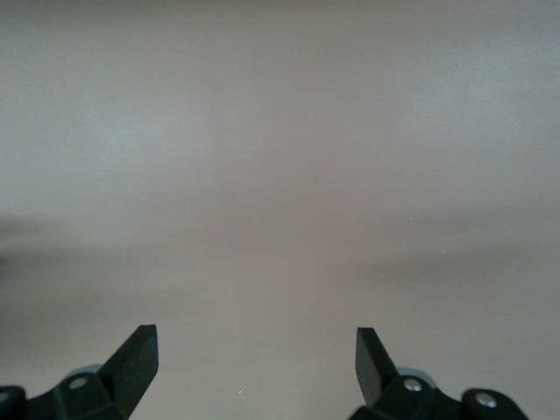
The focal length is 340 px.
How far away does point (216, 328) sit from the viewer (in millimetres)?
584

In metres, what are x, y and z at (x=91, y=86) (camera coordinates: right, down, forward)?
(-0.303, -0.199, 0.533)

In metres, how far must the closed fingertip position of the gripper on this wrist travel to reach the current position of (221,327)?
0.453

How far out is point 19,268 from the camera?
583mm

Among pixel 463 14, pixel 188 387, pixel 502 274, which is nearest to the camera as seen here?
pixel 463 14

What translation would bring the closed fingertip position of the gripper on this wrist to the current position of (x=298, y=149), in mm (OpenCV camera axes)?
(37, -158, 372)

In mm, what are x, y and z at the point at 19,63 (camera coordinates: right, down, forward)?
(-415, -234, 532)

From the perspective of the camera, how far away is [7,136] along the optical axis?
0.550 meters

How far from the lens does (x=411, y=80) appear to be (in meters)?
0.514

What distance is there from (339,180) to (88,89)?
425 mm

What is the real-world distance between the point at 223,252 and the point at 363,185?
25.3 centimetres

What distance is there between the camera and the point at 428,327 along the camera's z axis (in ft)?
1.866

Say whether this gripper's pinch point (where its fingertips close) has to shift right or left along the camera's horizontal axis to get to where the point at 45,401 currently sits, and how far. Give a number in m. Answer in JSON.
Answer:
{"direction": "left", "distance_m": 0.063}

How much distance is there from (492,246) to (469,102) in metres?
0.232

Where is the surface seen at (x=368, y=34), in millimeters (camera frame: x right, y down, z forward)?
(130, -266, 506)

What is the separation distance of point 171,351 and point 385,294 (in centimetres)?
38.3

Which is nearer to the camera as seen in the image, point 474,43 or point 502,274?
point 474,43

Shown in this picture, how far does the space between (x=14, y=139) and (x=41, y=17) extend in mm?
197

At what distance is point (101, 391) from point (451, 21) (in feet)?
1.982

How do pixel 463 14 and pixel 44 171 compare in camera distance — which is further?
pixel 44 171

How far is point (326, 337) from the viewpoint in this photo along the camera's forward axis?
1.897 feet

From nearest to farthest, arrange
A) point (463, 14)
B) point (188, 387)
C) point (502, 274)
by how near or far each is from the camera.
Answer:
point (463, 14) < point (502, 274) < point (188, 387)

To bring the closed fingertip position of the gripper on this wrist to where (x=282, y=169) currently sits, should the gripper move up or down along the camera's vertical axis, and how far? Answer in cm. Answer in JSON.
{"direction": "up", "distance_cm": 12.7}

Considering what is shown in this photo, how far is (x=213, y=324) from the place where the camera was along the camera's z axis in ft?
1.914

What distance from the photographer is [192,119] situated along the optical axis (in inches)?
21.07

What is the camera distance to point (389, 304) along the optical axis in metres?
0.566

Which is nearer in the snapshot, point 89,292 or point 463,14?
point 463,14
